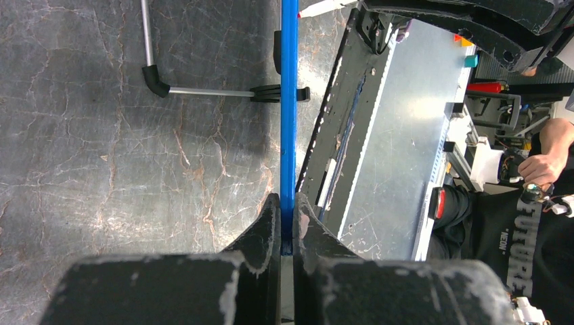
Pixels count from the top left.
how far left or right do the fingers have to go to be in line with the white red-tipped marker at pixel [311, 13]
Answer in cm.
Right 1.9 centimeters.

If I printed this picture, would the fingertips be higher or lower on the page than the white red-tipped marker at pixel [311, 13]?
Lower.

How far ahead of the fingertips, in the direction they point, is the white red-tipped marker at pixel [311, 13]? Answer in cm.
15.5 centimeters.

